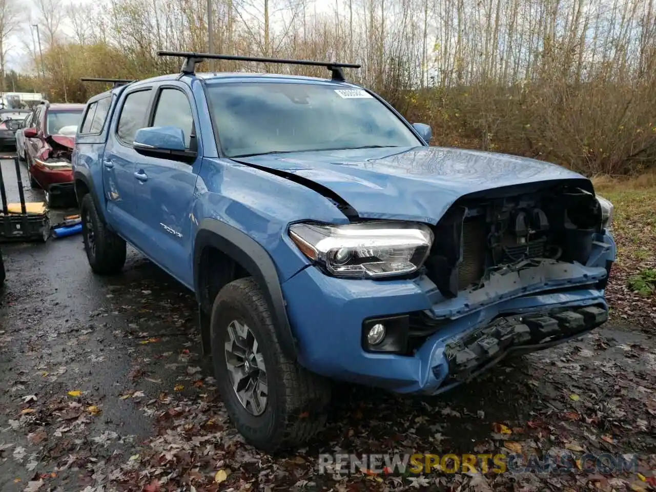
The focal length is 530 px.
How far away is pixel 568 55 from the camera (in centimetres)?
1159

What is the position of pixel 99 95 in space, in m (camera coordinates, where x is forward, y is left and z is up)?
(5.93, 2.56, 1.70)

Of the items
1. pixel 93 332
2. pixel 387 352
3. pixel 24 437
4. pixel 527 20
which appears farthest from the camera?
pixel 527 20

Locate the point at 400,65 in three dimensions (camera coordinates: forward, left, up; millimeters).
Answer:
(15258, -2097, 5210)

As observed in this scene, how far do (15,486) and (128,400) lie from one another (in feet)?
2.62

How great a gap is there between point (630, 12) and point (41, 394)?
12793mm

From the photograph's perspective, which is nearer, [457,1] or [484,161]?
[484,161]

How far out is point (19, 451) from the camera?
2713mm

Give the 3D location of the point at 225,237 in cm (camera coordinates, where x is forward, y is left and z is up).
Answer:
(265, 52, 4)

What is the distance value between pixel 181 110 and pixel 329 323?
221 cm

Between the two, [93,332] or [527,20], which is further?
[527,20]

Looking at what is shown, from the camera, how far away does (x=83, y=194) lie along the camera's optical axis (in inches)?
229

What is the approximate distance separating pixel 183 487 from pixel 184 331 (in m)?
1.89

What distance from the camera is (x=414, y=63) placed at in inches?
604

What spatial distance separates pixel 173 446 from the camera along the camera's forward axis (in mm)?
2746

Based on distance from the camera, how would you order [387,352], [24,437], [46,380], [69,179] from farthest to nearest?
[69,179], [46,380], [24,437], [387,352]

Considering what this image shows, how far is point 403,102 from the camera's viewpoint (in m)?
15.8

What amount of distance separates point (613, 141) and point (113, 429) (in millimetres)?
11217

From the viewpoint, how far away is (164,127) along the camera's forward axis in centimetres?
322

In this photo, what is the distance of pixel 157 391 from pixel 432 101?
14.0 m

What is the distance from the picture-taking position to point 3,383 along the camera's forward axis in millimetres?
3387

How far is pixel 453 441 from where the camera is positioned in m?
2.79

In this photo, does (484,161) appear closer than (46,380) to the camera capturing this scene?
Yes
